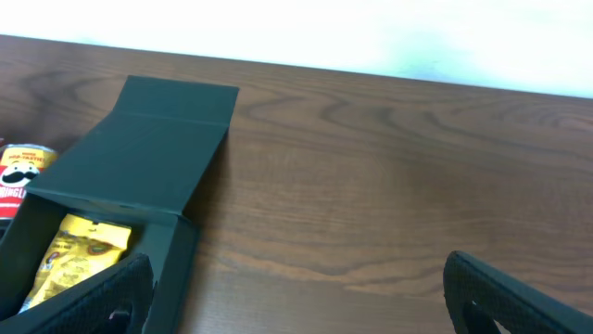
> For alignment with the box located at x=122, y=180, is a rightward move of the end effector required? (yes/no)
No
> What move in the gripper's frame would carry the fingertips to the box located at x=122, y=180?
Left by 0.220m, down by 0.105m, forward by 0.266m
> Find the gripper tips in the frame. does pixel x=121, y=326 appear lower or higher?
Lower
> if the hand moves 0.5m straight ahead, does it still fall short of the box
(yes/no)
No
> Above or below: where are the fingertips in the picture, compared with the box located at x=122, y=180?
Below
